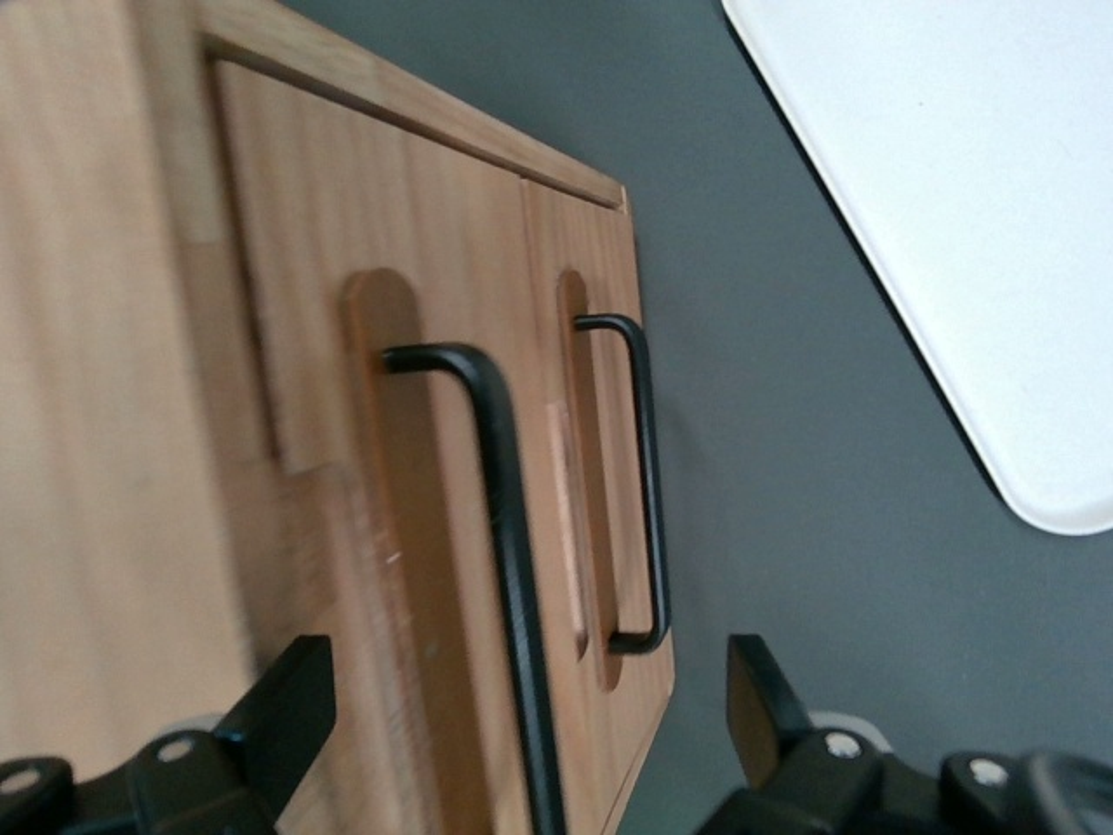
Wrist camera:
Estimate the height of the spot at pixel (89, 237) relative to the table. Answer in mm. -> 331 mm.
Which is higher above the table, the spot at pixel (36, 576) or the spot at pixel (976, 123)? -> The spot at pixel (36, 576).
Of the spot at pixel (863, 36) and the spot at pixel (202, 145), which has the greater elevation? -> The spot at pixel (202, 145).
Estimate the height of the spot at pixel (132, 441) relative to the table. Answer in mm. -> 332 mm.
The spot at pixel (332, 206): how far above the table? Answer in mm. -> 280 mm.
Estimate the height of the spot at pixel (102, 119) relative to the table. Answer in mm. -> 330 mm.
